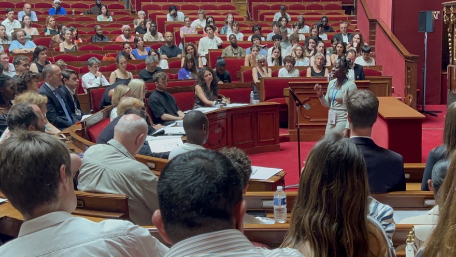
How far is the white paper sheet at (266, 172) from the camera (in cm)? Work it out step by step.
Edges: (251, 167), (282, 170)
Physical size ≈ 20.9 cm
Apparent size = √((282 − 251)² + (170 − 167)²) = 31 px
Focal length ≈ 550 px
Distance from the camera = focal length × physical size ÷ apparent size = 550 × 20.9 ÷ 31 = 370.8 cm
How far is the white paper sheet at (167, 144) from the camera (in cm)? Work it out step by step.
Edges: (148, 145), (183, 143)
Physical size ≈ 27.9 cm
Apparent size = √((183 − 148)² + (145 − 143)²) = 35 px
Distance from the camera = focal length × physical size ÷ apparent size = 550 × 27.9 ÷ 35 = 438.4 cm
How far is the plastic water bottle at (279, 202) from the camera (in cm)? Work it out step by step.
Edges: (280, 186), (280, 223)
Physical size ≈ 17.8 cm
Apparent size = 223 − 186 = 37 px
Distance from the camera = focal length × physical size ÷ apparent size = 550 × 17.8 ÷ 37 = 264.6 cm
